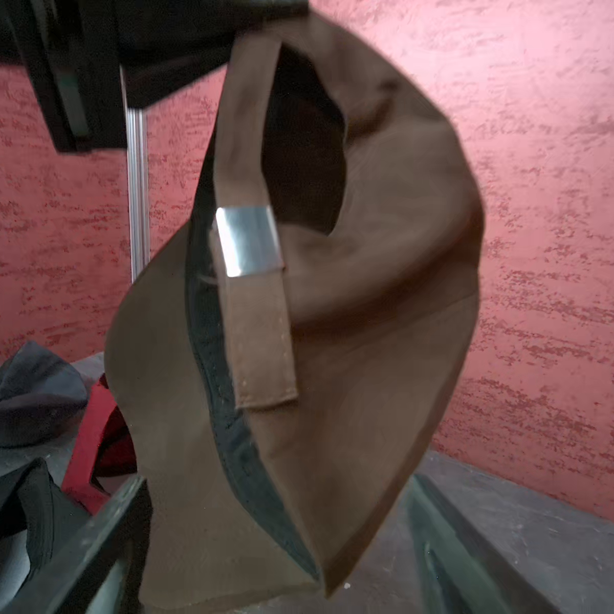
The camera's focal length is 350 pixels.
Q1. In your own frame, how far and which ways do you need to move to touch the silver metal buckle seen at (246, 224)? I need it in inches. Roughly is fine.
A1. left 1 inch / up 2 inches / forward 2 inches

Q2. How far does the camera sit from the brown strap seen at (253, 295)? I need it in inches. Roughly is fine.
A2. approximately 4 inches

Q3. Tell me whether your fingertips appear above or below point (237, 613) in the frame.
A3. above

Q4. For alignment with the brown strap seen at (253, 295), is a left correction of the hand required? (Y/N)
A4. Y

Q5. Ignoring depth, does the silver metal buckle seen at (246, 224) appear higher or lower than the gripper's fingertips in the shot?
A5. higher

